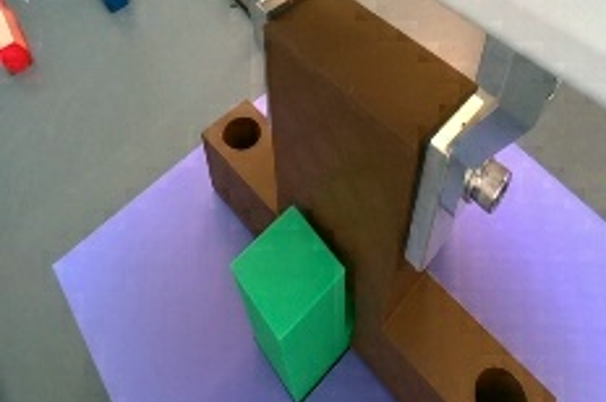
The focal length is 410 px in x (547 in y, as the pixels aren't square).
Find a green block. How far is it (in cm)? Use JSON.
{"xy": [291, 285], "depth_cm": 14.6}
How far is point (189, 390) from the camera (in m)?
0.187
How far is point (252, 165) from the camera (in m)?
0.210
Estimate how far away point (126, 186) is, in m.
0.306
